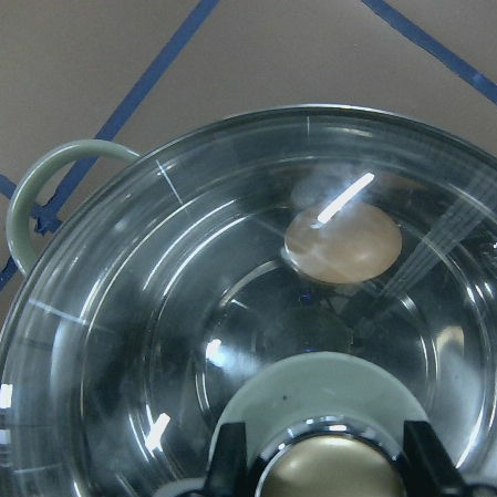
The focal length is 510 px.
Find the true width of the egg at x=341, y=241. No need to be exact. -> about 6 centimetres
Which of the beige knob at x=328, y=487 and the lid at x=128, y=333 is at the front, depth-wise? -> the beige knob
